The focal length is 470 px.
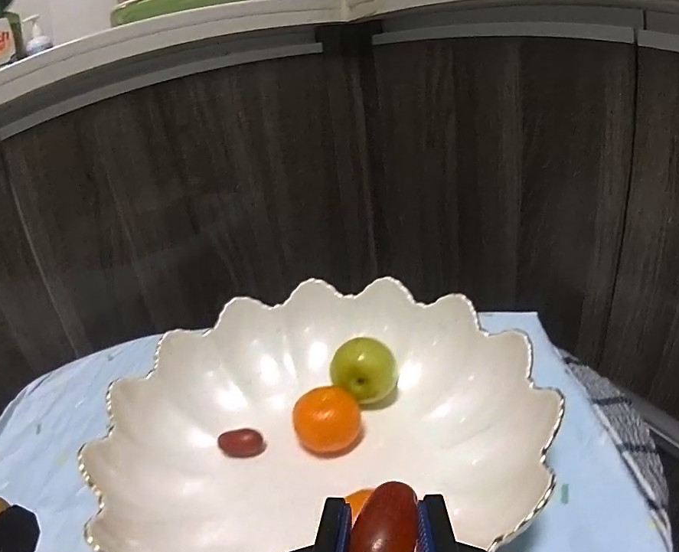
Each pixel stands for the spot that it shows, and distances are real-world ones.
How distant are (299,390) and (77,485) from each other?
0.196 m

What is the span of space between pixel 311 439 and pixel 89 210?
37.7 centimetres

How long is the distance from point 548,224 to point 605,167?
0.090 m

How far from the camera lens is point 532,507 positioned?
172 mm

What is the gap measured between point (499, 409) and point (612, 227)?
0.197 meters

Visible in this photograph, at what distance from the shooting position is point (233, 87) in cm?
52.2

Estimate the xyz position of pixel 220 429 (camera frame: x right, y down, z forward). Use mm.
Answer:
(-89, 110, 326)

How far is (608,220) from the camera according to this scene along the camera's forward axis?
349 millimetres

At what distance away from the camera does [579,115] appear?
34.2cm

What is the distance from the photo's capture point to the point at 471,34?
411 millimetres

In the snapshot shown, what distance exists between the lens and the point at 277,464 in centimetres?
29.1

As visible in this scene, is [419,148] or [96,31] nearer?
[419,148]

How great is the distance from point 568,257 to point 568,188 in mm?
66

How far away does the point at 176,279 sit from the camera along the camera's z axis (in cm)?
56.2

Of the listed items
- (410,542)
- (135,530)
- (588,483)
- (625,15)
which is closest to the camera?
(410,542)

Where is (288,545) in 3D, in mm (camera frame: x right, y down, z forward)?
(-32, 149, 233)

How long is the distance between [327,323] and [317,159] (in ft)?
1.005

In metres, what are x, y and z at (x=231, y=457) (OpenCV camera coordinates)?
(-0.077, 0.122, 0.302)

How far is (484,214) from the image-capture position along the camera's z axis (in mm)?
484

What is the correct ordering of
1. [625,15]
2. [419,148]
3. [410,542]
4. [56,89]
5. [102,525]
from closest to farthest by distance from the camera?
[410,542] < [102,525] < [625,15] < [56,89] < [419,148]

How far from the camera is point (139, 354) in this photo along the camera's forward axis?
45.4 centimetres

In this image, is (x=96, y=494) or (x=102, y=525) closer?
(x=102, y=525)

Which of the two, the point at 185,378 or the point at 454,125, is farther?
the point at 454,125
